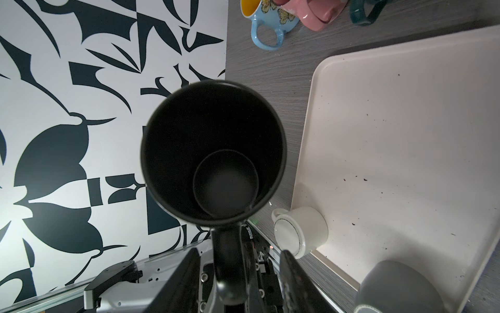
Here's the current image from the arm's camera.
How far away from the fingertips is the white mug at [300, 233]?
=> 27.8 centimeters
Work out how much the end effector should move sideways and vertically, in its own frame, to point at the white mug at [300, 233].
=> 12.0 centimeters to the right and 18.1 centimeters down
